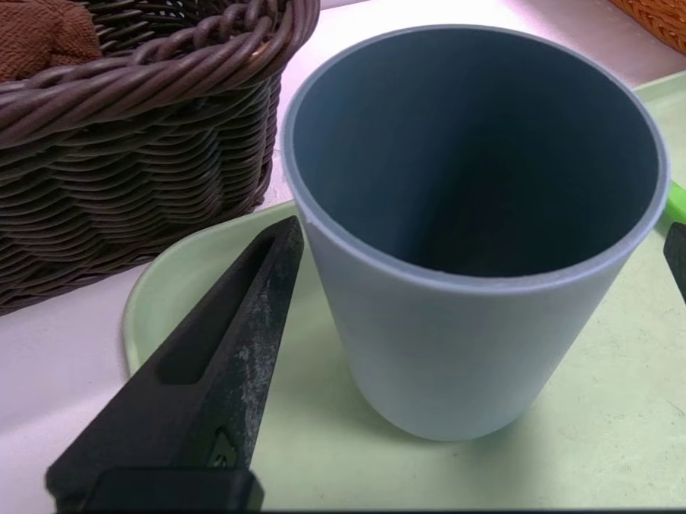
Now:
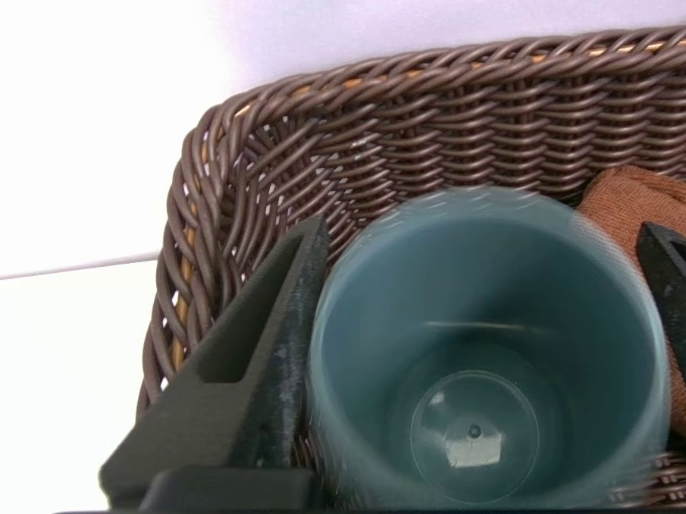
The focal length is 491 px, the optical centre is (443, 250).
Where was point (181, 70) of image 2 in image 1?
out of view
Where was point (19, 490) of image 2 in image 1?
out of view
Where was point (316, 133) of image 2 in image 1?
out of view
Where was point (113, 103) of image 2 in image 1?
out of view
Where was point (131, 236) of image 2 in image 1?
out of view
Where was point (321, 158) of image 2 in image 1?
out of view
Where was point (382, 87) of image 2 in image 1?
out of view
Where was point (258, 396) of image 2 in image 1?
on the gripper
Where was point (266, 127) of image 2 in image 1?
out of view
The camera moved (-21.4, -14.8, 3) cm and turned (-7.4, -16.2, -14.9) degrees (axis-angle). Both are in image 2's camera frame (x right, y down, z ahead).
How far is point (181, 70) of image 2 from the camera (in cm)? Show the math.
Same point in image 1: out of view, so can't triangulate
Depth by eye ~ 16.2 cm
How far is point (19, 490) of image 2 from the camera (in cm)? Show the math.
Same point in image 1: out of view, so can't triangulate
Depth by eye ~ 20.5 cm
